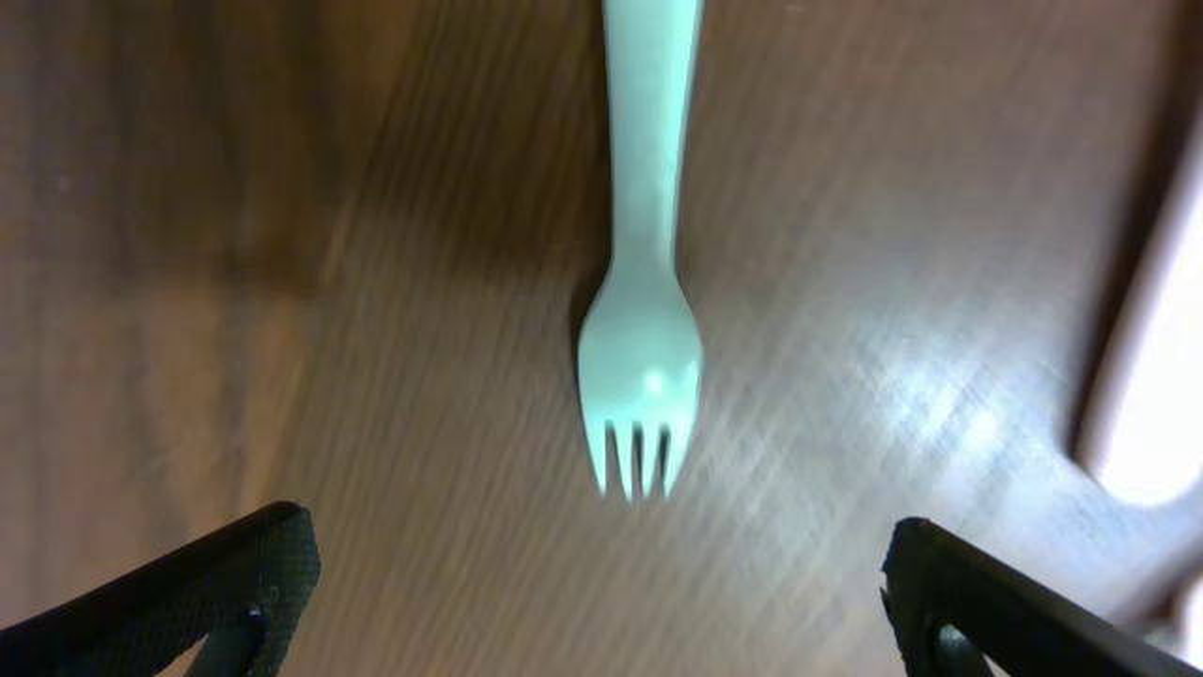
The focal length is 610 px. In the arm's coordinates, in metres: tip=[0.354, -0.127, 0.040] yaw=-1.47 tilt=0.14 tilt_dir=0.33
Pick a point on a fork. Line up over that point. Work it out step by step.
Fork: at (641, 341)
Going straight down, the gripper lands at: (603, 433)
Error right in the picture ≈ 0.007 m
Error up in the picture ≈ 0.023 m
Picture right, in the arm's axes = (cos(yaw), sin(yaw)) = (cos(-1.47), sin(-1.47)) = (0.101, -0.995)
Picture up, in the arm's axes = (-sin(yaw), cos(yaw)) = (0.995, 0.101)
Move = error right · picture right + error up · picture up = 0.007 · (0.101, -0.995) + 0.023 · (0.995, 0.101) = (0.024, -0.005) m
Goal = tip + move = (0.354, -0.127) + (0.024, -0.005) = (0.378, -0.132) m
Length of the move = √(0.024² + (-0.005)²) = 0.025 m
Lined up before the move (within 0.02 m)? 0.025 ≥ 0.02, so no
